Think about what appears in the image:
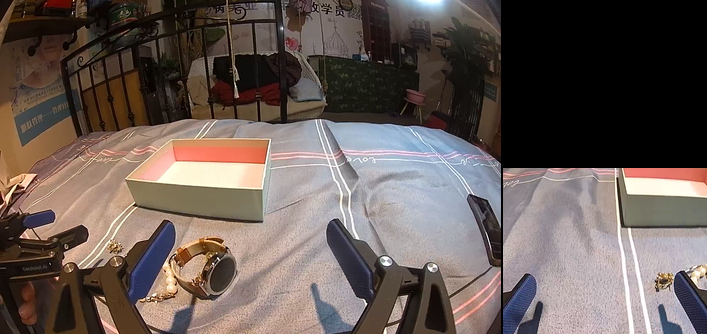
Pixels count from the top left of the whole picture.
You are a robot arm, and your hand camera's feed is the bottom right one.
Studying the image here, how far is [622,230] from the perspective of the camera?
0.701 ft

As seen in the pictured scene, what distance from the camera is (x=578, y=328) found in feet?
0.43

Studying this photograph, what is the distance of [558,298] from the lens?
15.1cm

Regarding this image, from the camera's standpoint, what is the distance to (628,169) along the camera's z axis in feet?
0.99

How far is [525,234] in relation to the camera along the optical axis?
20.4 cm

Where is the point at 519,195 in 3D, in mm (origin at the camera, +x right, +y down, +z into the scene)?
(-158, -96, 275)

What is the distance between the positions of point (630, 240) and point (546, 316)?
0.12 metres

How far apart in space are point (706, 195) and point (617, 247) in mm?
224

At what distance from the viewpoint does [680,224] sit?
0.709ft

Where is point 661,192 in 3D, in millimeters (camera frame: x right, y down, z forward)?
(101, -101, 280)

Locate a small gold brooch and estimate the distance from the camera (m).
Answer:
[664,280], 0.163 m

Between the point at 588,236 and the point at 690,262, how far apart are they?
0.12m

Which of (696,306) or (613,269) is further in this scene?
(613,269)

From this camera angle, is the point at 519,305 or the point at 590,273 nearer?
the point at 519,305

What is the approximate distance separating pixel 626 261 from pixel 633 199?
2.79 inches

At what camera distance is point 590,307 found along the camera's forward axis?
146 millimetres

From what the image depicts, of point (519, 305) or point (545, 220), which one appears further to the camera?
point (545, 220)

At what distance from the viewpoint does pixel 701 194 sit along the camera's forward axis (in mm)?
280
